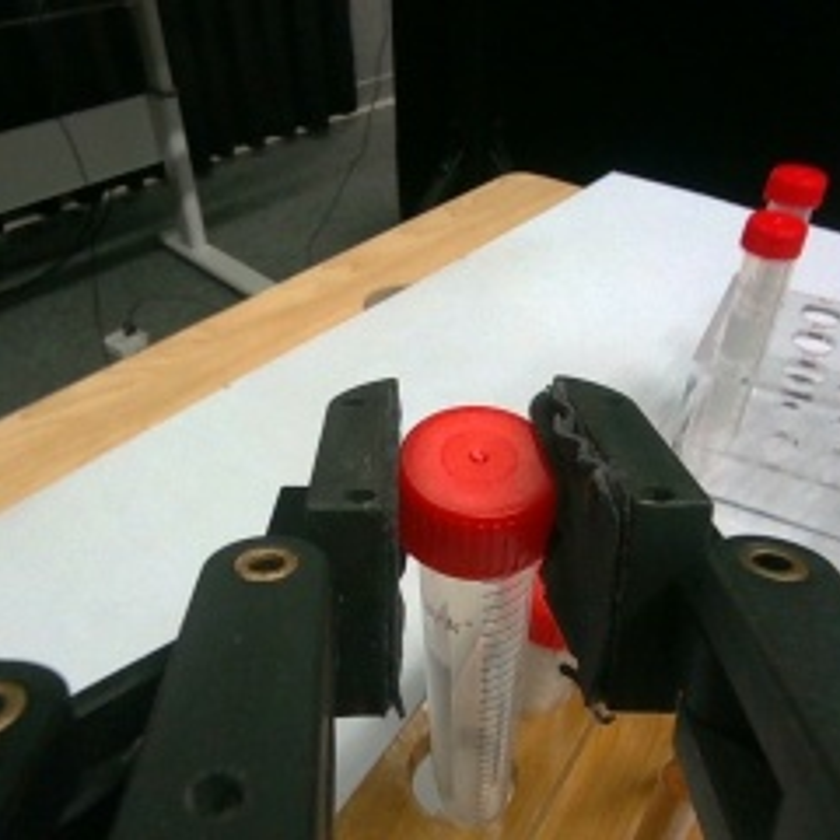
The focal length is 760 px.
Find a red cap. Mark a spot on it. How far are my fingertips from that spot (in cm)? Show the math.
Where the fingertips would meet: at (467, 471), depth ≈ 11.4 cm
Red cap: at (477, 498), depth ≈ 8.5 cm
Forward = object depth - fingertip depth = 8.5 - 11.4 = -2.9 cm
Right of the fingertips ≈ -0.1 cm
Down from the fingertips ≈ 0.1 cm
Distance = sqrt(forward^2 + right^2 + down^2) = sqrt((-2.9)^2 + (-0.1)^2 + 0.1^2) = 2.9 cm
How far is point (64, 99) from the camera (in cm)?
189.2
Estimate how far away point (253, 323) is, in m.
0.506
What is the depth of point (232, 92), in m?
2.273
